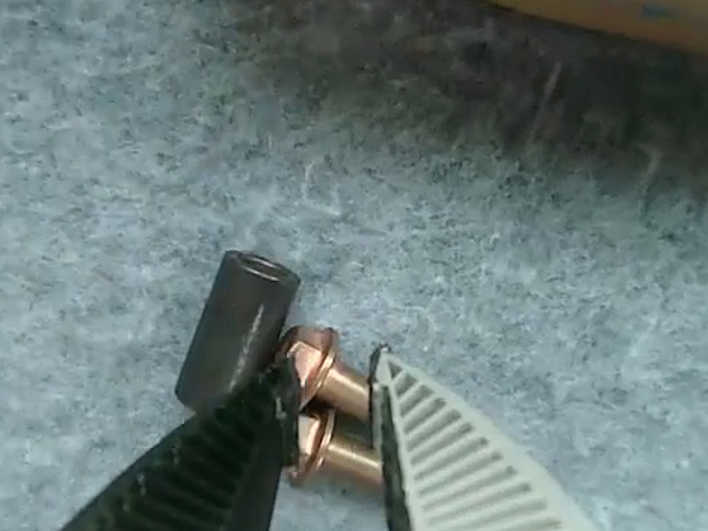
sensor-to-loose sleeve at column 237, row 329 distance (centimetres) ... 14.4
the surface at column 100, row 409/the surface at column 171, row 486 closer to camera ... surface at column 171, row 486
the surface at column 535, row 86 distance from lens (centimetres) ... 15.5
